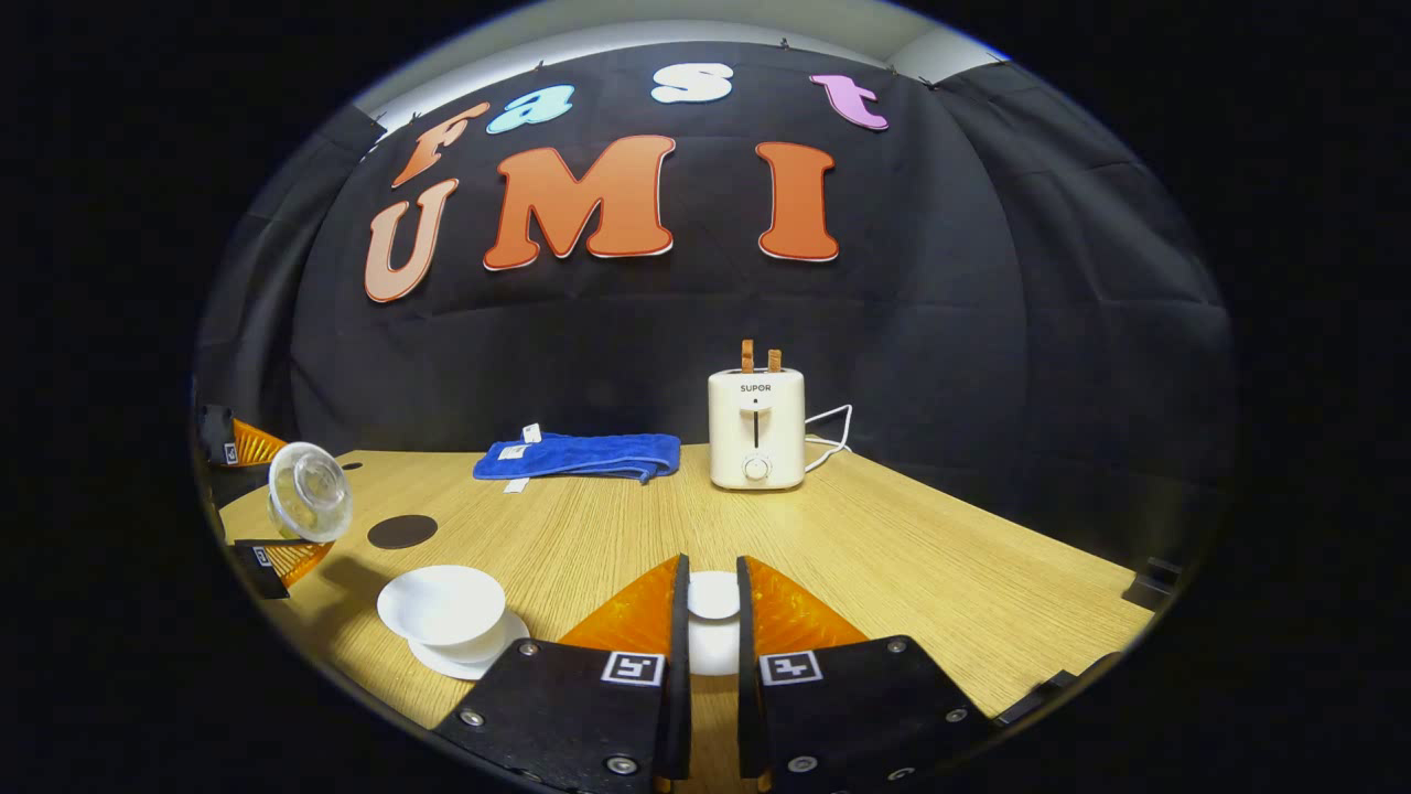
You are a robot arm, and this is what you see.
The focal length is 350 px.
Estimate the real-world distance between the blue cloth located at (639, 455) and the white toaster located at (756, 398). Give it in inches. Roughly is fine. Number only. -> 9
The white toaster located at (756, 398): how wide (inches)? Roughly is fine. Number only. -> 5
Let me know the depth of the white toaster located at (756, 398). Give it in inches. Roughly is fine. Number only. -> 17
